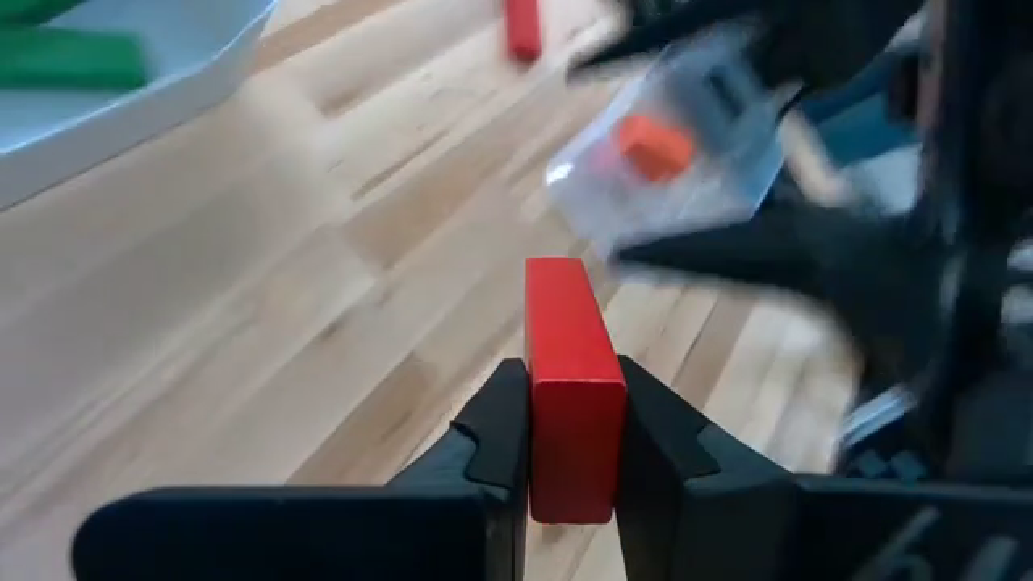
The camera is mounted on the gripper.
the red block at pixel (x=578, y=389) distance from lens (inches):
3
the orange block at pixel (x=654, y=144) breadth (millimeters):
44
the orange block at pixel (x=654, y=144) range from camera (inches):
16
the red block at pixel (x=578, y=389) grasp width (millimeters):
15
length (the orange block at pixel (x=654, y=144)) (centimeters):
6
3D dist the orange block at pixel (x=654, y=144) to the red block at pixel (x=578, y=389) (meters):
0.37
